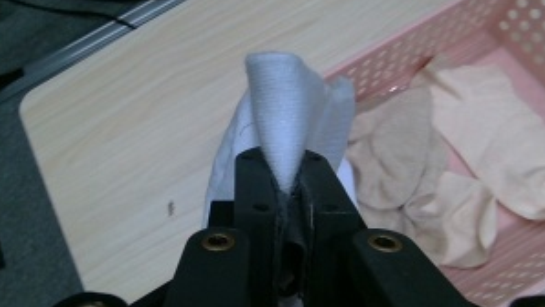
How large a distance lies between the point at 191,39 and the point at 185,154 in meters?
0.141

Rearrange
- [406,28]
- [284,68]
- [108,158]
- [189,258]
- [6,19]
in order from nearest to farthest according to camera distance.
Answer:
[189,258] → [284,68] → [406,28] → [108,158] → [6,19]

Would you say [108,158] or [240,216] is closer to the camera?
[240,216]

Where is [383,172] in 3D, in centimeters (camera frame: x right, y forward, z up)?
(9.6, 35.7, -1.7)

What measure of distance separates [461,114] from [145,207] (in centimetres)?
32.1

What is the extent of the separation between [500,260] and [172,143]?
1.052 feet

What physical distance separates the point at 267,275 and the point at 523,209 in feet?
1.132

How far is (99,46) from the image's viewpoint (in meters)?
1.247

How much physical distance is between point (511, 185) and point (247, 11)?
32.0 cm

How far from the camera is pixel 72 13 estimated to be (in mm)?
1306

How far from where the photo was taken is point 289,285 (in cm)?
9.1

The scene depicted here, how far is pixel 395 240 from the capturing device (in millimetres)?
76

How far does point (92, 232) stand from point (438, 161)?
0.340m

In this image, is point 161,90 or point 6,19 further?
point 6,19

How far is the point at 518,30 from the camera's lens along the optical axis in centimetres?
38.5

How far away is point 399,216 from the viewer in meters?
0.354

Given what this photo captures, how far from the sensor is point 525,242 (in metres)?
0.349

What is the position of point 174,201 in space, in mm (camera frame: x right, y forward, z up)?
(-99, 392, -49)

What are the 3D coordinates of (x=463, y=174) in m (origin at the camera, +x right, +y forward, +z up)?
(0.173, 0.374, -0.019)

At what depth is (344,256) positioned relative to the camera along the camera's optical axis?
0.082 metres

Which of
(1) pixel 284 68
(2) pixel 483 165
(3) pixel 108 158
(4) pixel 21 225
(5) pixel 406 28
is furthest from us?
(4) pixel 21 225

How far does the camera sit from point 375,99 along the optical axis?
0.391m
